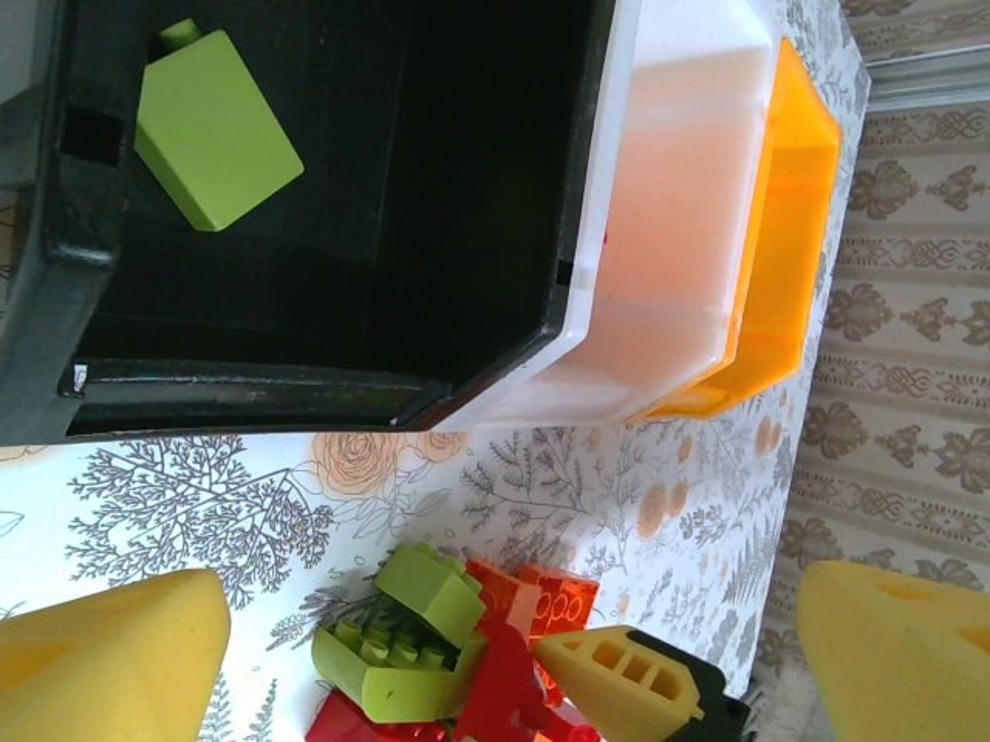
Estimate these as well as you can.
**From the point of view of a person staring straight into this camera, is the green lego at column 214, row 132 toward their left or right?**
right

**If only the right half of the picture were kept, would the part of the white container at column 681, row 201 be cropped out?**
no

